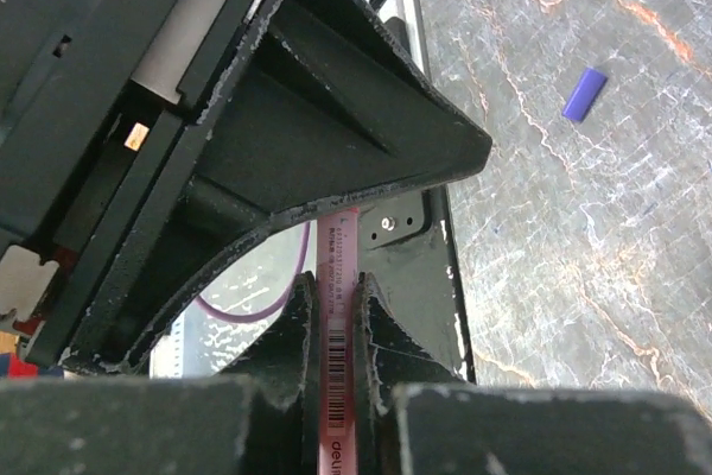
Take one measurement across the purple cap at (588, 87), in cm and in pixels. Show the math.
Real size: about 3.0 cm
Edge pixels: (571, 118), (598, 71)
Size in the image = sqrt((598 - 571)^2 + (118 - 71)^2) = 54 px
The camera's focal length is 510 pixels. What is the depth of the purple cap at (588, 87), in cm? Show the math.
Distance from the camera = focal length * real size / size in the image = 510 * 3.0 / 54 = 28.3 cm
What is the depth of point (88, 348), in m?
0.090
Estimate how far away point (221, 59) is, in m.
0.102
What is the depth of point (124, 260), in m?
0.091
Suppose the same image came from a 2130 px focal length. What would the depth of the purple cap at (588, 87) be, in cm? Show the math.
Distance from the camera = focal length * real size / size in the image = 2130 * 3.0 / 54 = 118.3 cm
